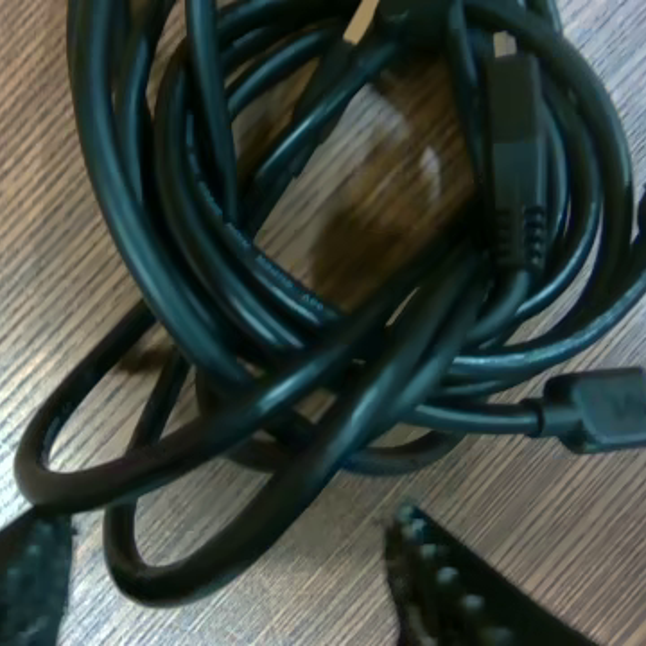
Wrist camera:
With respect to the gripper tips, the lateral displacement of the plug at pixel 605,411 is 6.4 centimeters right.
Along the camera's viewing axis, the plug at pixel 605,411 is 9.9 centimeters out.
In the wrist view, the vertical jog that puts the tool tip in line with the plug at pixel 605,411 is 1.5 centimeters up.
